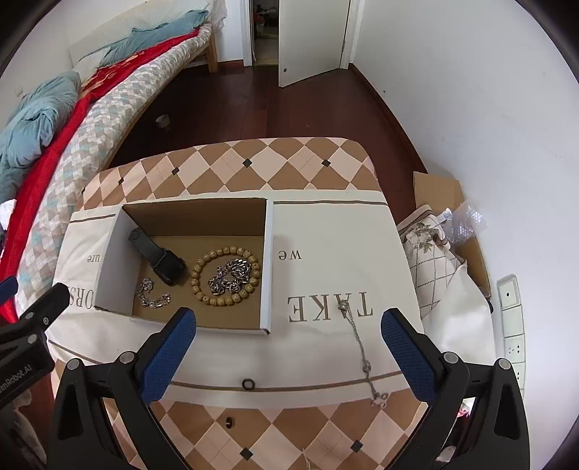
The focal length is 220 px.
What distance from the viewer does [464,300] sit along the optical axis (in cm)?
47.9

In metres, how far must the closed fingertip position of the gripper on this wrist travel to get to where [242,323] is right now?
0.118

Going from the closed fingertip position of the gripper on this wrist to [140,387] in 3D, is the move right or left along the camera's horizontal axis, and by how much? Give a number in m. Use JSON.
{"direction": "left", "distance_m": 0.053}

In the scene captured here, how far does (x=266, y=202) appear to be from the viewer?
207 mm

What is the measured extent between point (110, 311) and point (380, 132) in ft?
4.501

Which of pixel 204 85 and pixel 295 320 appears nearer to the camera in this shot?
pixel 295 320

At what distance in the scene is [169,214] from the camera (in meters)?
0.224

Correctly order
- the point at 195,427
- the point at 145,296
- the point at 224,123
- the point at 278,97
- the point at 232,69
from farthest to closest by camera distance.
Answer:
the point at 232,69, the point at 278,97, the point at 224,123, the point at 145,296, the point at 195,427

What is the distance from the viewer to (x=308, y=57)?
46.87 inches

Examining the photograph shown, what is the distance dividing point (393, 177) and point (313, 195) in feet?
2.718

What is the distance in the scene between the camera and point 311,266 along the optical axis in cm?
25.6

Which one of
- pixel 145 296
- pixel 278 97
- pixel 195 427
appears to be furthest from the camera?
pixel 278 97

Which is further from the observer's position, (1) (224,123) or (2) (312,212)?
(1) (224,123)

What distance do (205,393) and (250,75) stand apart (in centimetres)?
197.6

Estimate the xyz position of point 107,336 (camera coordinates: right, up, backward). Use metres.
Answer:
(-0.237, -0.119, -0.203)

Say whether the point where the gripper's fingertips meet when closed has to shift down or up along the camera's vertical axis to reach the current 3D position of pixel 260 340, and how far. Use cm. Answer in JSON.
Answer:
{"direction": "down", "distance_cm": 6.3}

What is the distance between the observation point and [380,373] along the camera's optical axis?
204 millimetres

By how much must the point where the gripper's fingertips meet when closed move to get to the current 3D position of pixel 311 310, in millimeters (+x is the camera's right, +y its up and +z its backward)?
(24, -34, -105)

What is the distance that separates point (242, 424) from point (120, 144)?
30.24 inches

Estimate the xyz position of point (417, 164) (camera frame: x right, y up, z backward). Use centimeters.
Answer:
(63.7, 40.3, -91.7)

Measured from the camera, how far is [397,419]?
17.6cm

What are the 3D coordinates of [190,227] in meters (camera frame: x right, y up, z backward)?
(-0.118, 0.022, -0.251)

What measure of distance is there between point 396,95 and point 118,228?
143.1cm

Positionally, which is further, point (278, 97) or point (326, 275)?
point (278, 97)

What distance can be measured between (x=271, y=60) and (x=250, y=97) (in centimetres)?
85.9

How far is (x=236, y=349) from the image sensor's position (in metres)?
0.214

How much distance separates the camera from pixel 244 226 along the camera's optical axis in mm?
249
